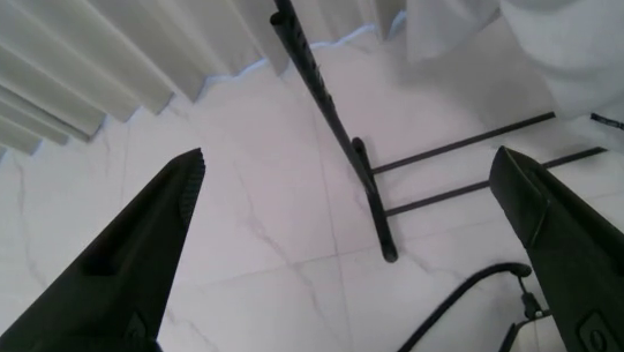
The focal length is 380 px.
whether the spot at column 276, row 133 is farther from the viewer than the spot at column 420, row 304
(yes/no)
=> yes
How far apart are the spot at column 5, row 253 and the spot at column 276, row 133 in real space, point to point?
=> 4.0 feet
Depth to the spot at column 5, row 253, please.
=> 5.0 feet
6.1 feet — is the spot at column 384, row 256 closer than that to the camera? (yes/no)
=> yes
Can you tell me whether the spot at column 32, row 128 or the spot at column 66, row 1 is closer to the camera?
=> the spot at column 66, row 1
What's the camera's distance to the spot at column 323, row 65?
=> 4.6 feet
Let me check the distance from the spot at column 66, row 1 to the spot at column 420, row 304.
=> 4.4 feet
